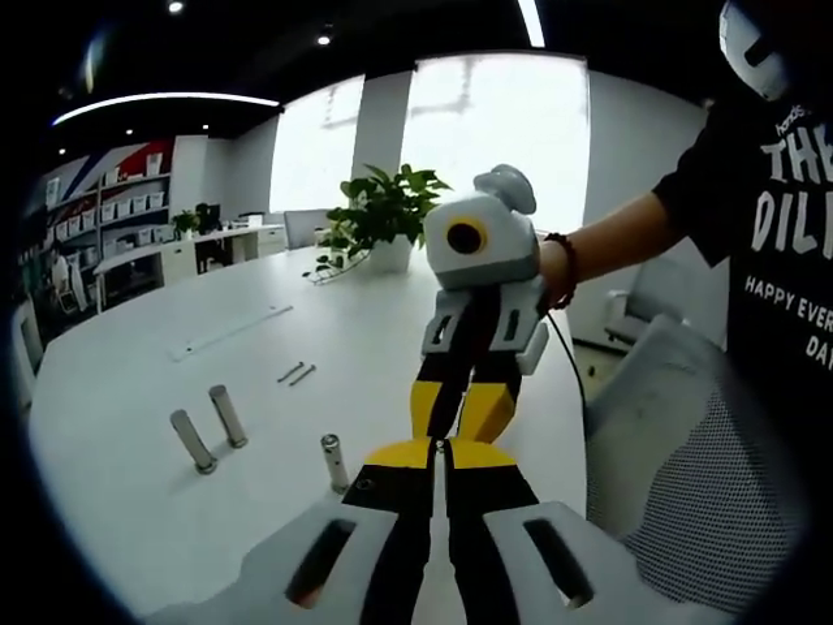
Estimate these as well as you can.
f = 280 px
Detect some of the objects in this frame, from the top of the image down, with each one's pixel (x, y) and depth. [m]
- green potted plant: [382, 223]; 0.794 m
- gray mesh chair: [301, 227]; 1.565 m
- gray mesh chair: [660, 287]; 1.584 m
- metal cylinder: [236, 436]; 0.200 m
- metal cylinder: [340, 482]; 0.184 m

